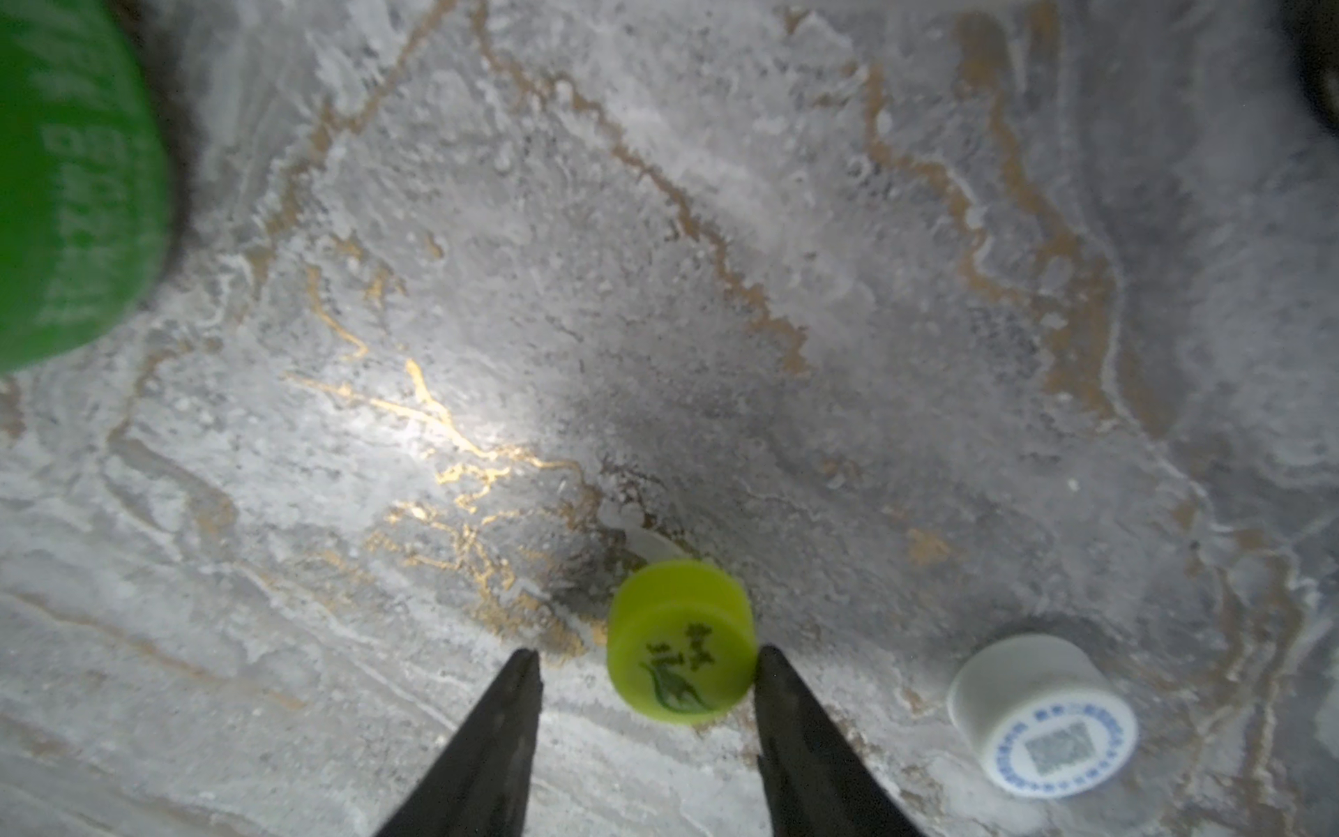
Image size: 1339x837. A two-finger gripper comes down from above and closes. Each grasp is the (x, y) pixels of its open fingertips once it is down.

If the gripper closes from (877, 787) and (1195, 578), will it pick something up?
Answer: Yes

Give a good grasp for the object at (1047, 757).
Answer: [[916, 757], [1145, 635]]

